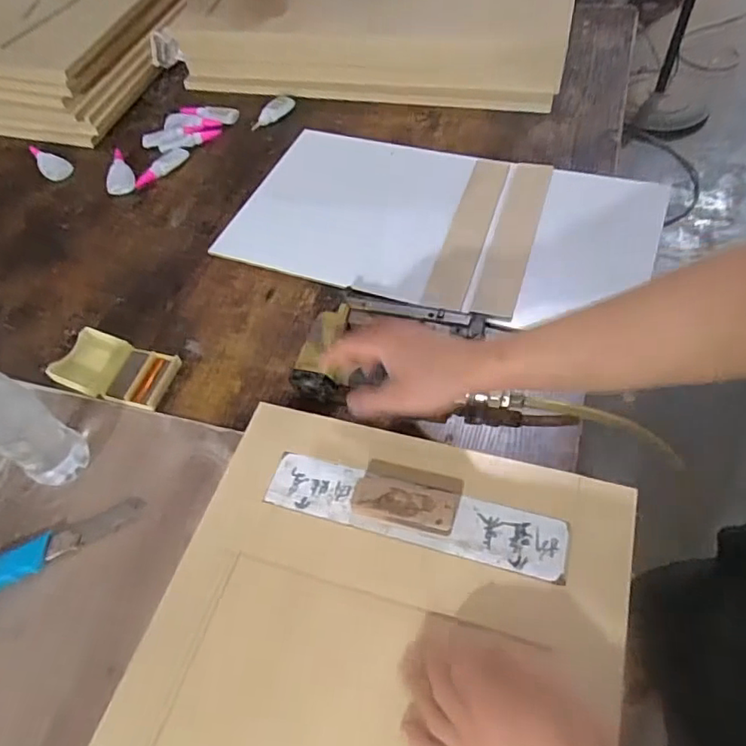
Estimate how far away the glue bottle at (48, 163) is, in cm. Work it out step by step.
Endpoints: (28, 150), (73, 167)
Real size ≈ 7.9 cm
Apparent size = √((73 - 28)² + (167 - 150)²) = 48 px
Focal length ≈ 570 px
Depth = focal length · real size / apparent size = 570 · 7.9 / 48 = 93.8 cm
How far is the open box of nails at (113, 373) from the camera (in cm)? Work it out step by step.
Endpoints: (52, 362), (163, 397)
Real size ≈ 13.9 cm
Apparent size = √((163 - 52)² + (397 - 362)²) = 116 px
Depth = focal length · real size / apparent size = 570 · 13.9 / 116 = 68.3 cm
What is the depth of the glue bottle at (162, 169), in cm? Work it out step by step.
Endpoints: (135, 188), (188, 151)
Real size ≈ 10.2 cm
Apparent size = √((188 - 135)² + (188 - 151)²) = 65 px
Depth = focal length · real size / apparent size = 570 · 10.2 / 65 = 89.4 cm
